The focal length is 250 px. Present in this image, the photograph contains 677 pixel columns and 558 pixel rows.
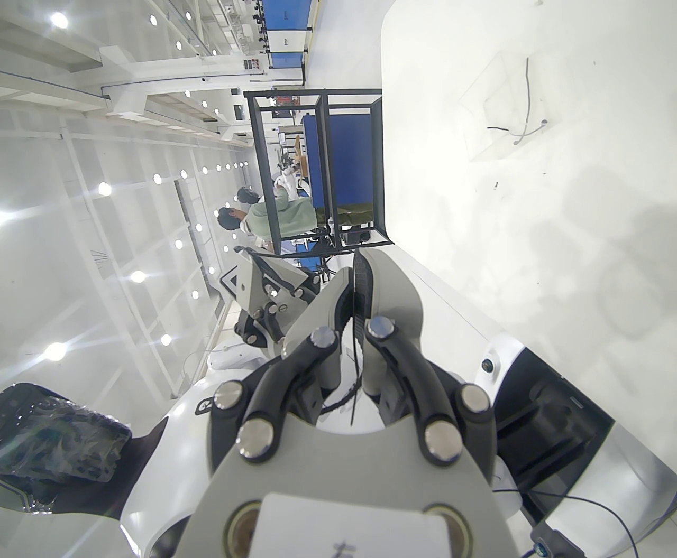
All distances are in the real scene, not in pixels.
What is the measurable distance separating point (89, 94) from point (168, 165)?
6.535 ft

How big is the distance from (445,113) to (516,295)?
0.335m

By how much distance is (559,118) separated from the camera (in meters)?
0.261

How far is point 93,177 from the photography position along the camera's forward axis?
3.520 m

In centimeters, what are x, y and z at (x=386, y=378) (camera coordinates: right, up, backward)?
(1.5, -3.8, -8.7)

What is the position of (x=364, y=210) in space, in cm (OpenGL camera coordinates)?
(16.3, 46.0, -203.1)

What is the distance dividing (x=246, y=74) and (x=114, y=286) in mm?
4154

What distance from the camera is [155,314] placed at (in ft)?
14.469

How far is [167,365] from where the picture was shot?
4486 mm

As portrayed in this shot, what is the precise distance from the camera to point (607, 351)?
0.245 metres

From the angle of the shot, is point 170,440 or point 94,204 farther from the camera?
point 94,204

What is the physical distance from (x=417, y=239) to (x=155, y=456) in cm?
63.8

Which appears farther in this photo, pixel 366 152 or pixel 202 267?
pixel 202 267

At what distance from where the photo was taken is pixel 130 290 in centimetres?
398.1

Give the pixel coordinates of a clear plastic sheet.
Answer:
(502, 112)

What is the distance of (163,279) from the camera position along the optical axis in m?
4.701

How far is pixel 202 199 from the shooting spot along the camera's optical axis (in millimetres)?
5963
